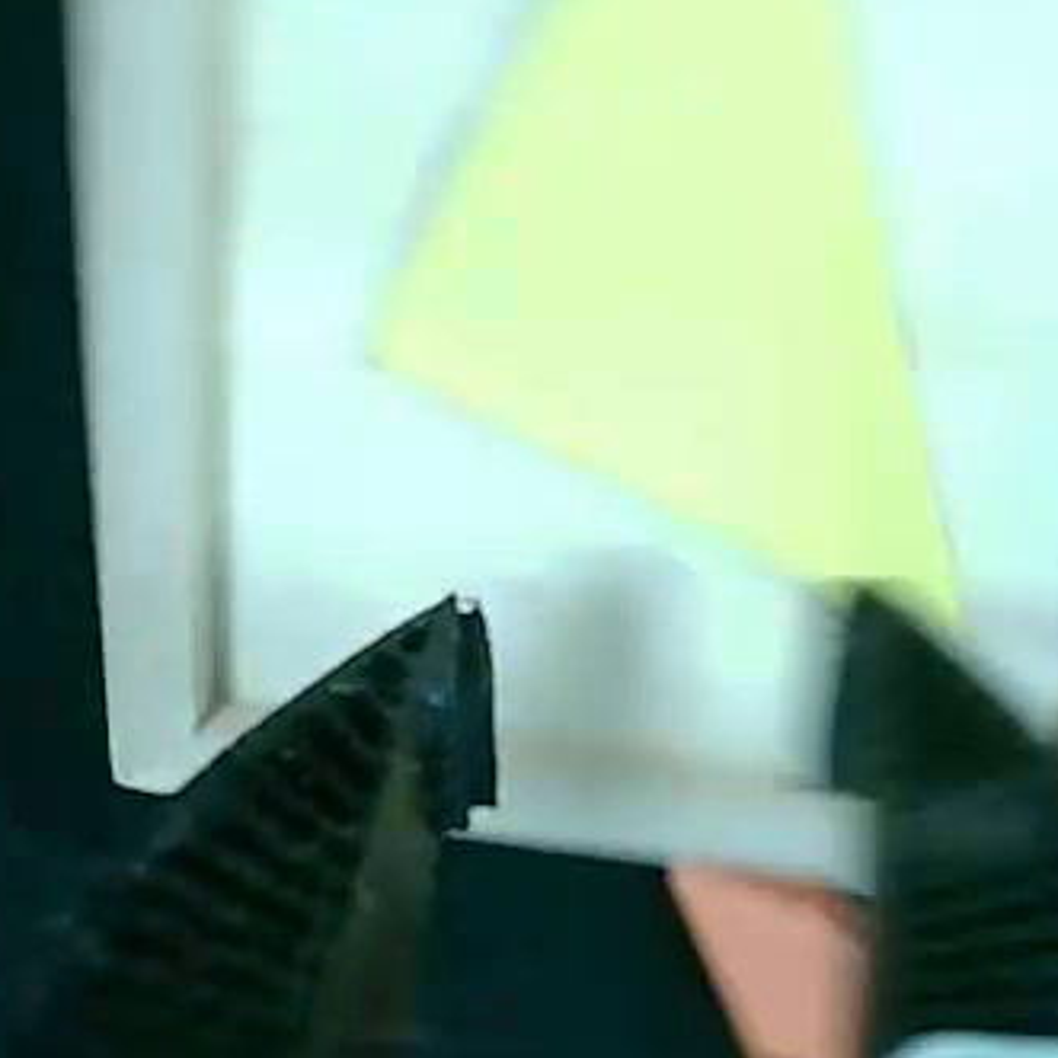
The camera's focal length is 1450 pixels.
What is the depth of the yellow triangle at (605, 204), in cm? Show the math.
Real size ≈ 4.5 cm
Edges: (422, 238), (860, 159)
Size in pixels = √((860 - 422)² + (238 - 159)²) = 445 px
Distance = focal length × real size / size in pixels = 1450 × 4.5 / 445 = 14.7 cm
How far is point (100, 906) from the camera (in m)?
0.094
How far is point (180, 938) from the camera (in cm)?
9.1
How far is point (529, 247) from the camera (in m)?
0.149
